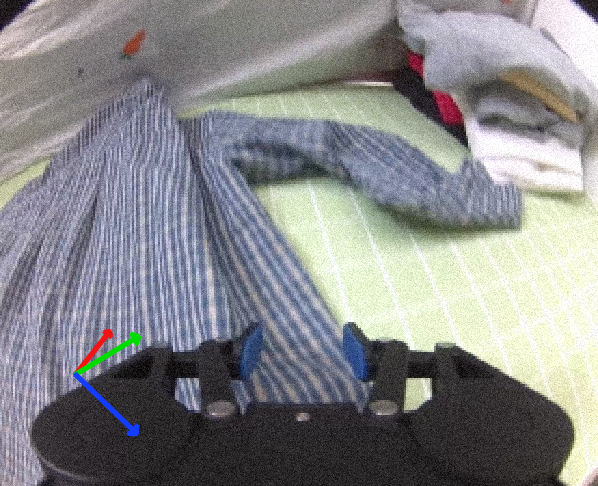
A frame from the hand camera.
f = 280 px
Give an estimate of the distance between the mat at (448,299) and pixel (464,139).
Somewhere around 0.283 m.
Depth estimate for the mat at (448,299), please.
Somewhere near 0.202 m.
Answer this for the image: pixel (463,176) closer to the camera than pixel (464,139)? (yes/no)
yes
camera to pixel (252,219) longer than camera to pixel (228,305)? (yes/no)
yes
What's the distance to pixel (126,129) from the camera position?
It's 0.314 m away.
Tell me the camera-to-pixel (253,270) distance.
It's 0.209 m away.
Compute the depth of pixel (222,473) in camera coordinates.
The depth is 0.037 m.
